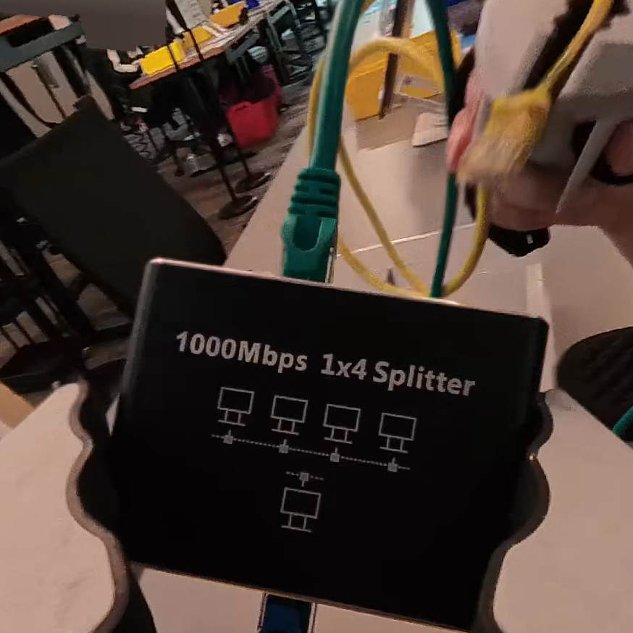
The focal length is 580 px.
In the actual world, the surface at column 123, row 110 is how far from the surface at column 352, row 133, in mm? around 3525mm
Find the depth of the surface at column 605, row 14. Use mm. around 201mm
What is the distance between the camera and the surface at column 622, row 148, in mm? around 210mm
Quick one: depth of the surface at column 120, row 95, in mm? around 4392mm
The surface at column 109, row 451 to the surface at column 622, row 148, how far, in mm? around 192mm
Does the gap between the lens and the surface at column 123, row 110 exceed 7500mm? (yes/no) no
